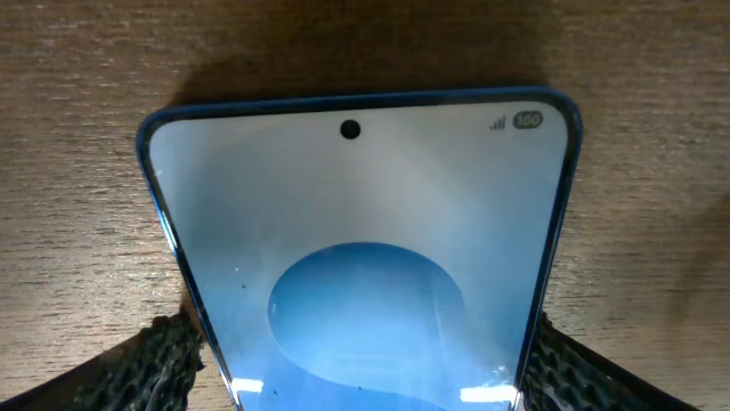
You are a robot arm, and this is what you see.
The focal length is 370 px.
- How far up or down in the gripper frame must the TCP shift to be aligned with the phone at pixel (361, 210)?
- It's 0.041 m up.
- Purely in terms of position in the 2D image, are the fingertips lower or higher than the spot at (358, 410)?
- The fingertips are higher in the 2D image.
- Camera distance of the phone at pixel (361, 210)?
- It's 0.069 m away.
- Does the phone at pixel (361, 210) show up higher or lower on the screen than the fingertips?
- The phone at pixel (361, 210) is higher in the picture.
